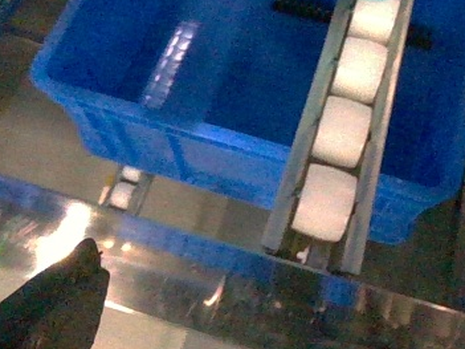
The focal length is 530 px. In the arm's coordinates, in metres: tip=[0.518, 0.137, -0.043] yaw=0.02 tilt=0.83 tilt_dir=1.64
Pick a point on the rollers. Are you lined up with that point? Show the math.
Rollers: at (342, 129)
Going straight down, the gripper lands at: (313, 279)
Gap right in the image ≈ 0.013 m
Gap up in the image ≈ 0.068 m
Image right, in the arm's axes = (cos(yaw), sin(yaw)) = (cos(0.02), sin(0.02)) = (1.000, 0.020)
Image up, in the arm's axes = (-sin(yaw), cos(yaw)) = (-0.020, 1.000)
Move = gap right * image right + gap up * image up = 0.013 * (1.000, 0.020) + 0.068 * (-0.020, 1.000) = (0.012, 0.068) m
New position = tip + move = (0.518, 0.137) + (0.012, 0.068) = (0.530, 0.205) m
Distance to move = sqrt(0.012^2 + 0.068^2) = 0.069 m
Lined up (within 0.02 m)? 0.069 >= 0.02, so no
